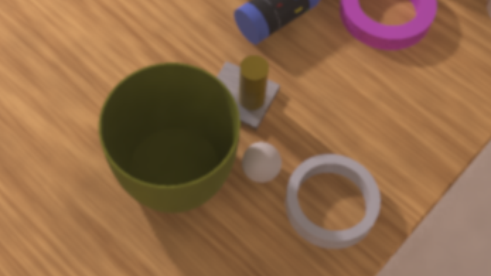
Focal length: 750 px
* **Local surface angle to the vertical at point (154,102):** 10°
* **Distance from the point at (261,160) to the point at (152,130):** 14 cm
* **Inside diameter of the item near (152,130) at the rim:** 13 cm
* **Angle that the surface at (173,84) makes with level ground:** 86°
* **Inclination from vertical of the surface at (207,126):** 18°
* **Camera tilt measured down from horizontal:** 63°
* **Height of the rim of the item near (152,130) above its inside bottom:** 11 cm
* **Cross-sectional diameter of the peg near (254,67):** 3 cm
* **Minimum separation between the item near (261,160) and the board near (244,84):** 3 cm
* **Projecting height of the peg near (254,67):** 7 cm
